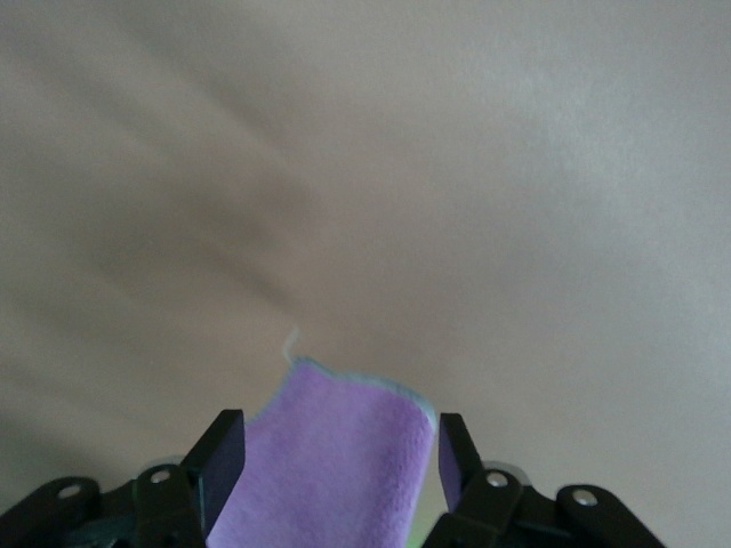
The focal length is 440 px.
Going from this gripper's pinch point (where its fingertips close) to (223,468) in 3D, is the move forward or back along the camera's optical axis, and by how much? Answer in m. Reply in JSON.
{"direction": "back", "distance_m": 0.029}

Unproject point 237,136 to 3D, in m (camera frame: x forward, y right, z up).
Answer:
(0.291, -0.087, 0.094)

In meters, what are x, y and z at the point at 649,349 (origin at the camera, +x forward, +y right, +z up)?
(0.392, 0.250, -0.064)

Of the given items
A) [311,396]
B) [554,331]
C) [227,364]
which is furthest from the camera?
[227,364]

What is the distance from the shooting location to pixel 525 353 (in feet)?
1.293

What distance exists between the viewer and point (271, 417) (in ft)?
0.675

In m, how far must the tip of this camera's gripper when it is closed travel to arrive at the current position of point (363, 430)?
0.023

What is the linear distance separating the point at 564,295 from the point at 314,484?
26.7 centimetres

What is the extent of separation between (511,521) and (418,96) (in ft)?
0.803

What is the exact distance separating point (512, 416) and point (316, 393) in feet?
0.982

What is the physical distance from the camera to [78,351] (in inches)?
15.59

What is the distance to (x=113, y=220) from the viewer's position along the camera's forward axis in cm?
32.4

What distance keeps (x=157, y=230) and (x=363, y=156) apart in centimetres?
16.4

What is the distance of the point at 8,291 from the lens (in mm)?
360

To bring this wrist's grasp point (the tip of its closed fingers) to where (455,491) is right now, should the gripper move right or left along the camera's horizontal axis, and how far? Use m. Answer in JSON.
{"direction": "right", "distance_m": 0.035}

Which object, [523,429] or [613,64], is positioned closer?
[613,64]

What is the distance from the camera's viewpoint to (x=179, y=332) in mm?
385

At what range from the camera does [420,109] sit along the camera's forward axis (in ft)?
0.921

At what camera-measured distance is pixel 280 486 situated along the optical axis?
0.178 m

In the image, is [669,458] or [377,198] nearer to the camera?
[377,198]

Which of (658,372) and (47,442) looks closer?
(658,372)

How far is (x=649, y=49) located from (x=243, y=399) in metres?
0.421

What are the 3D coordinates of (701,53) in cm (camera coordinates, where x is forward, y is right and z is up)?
(26.2, 19.8, 13.4)

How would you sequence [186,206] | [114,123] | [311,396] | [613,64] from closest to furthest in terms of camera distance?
[311,396], [613,64], [114,123], [186,206]

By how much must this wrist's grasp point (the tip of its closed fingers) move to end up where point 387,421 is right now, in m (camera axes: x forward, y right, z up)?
(0.018, 0.018, 0.003)

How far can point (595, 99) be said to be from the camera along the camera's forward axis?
27.7 centimetres

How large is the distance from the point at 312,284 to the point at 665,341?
0.312m
